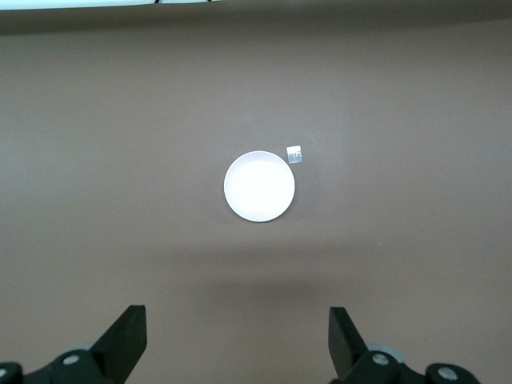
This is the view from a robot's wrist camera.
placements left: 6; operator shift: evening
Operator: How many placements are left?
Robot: 6 placements
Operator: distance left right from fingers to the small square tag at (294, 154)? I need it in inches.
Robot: 2.9 in right
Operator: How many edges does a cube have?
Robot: 12 edges
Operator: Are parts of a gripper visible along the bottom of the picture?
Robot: Yes, two dark gripper fingers can be seen at the bottom.
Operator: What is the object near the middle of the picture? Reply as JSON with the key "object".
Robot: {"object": "round white disc"}
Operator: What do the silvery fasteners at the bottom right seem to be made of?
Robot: They seem to be made of metal.
